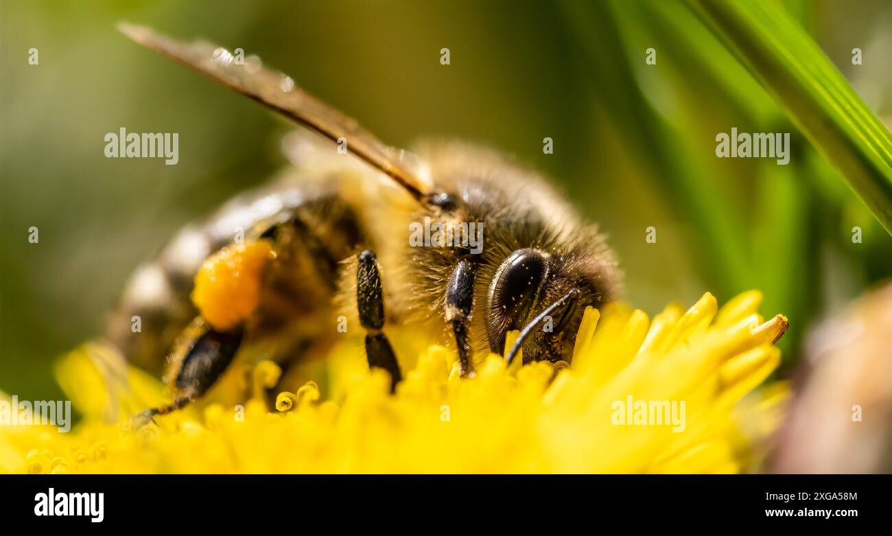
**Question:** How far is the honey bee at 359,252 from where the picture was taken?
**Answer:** 3 cm

